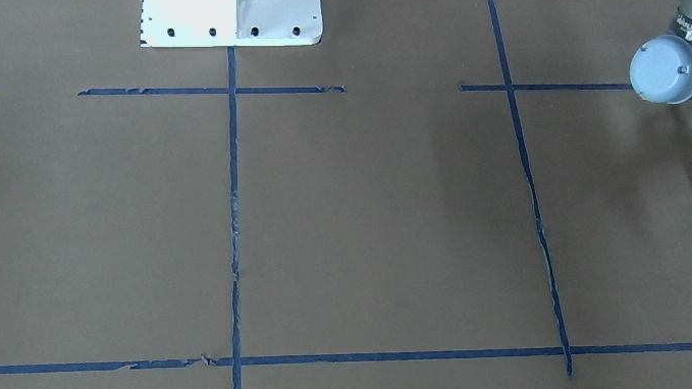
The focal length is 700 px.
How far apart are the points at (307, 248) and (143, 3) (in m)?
0.456
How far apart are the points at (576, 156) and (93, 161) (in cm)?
66.1
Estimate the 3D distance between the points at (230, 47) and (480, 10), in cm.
38.8
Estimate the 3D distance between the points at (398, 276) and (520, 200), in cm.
20.8
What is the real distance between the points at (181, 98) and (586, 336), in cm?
61.9
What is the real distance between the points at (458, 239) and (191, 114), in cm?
40.1
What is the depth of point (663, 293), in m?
0.894
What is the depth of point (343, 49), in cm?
103.0
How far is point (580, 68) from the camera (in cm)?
103.9
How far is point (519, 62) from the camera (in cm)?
103.8
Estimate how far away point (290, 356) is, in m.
0.837
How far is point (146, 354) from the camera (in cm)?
83.4
